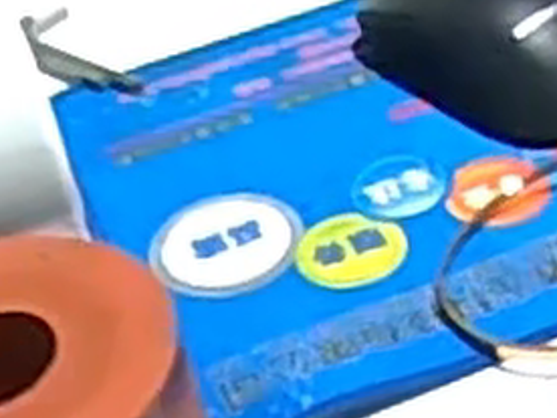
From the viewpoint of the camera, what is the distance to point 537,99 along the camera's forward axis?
542 millimetres

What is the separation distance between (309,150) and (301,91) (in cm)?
3.6

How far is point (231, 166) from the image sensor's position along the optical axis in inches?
22.10

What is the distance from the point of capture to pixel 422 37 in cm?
58.0

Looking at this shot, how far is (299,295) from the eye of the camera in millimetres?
506

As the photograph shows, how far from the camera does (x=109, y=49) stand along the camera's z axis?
2.100 feet

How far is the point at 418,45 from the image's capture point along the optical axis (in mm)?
581

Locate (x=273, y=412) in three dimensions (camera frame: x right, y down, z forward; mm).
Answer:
(-1, 58, 460)

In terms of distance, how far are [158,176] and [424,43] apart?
108 mm

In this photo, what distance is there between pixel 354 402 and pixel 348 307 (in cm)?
4.6

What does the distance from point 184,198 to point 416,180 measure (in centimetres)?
7.9

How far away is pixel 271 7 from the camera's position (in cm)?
66.6

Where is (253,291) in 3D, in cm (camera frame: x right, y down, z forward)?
(-0.8, 2.6, 51.0)

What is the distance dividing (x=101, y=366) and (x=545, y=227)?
6.23 inches

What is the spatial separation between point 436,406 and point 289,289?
0.246 ft

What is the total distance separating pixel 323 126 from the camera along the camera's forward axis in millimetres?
572

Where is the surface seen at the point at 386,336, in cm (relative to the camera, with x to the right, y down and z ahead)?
(3.2, 3.8, 47.8)

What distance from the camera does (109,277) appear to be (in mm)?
453
